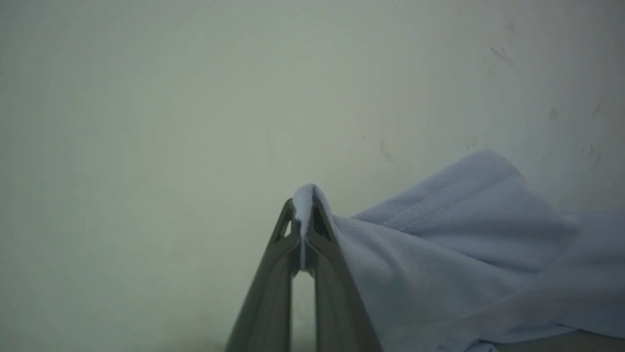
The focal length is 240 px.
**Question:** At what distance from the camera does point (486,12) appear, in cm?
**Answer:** The camera is 21.3 cm from point (486,12).

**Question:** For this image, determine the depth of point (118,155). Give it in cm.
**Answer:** About 25.6 cm from the camera.

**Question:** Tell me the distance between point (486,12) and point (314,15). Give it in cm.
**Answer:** approx 15.9 cm

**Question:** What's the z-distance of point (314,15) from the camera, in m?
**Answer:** Depth: 0.213 m.

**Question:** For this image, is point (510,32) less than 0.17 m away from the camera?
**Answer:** no

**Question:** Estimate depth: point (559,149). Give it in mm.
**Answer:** Roughly 271 mm.

